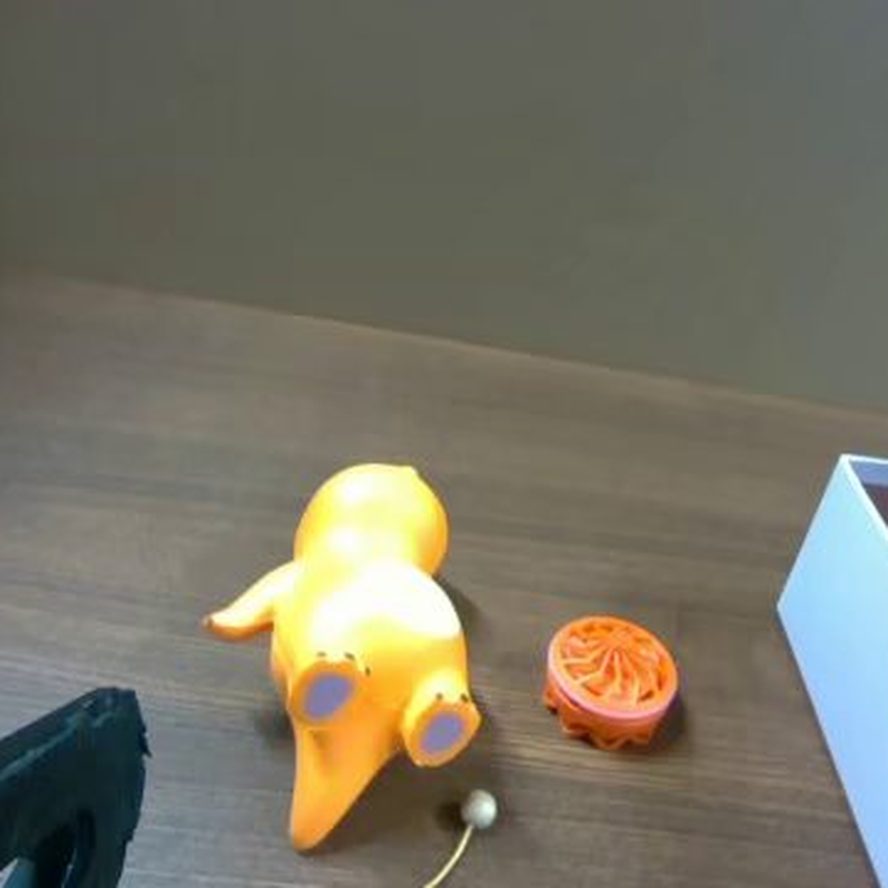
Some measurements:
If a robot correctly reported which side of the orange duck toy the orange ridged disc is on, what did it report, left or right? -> right
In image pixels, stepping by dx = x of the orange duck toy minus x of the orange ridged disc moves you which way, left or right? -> left
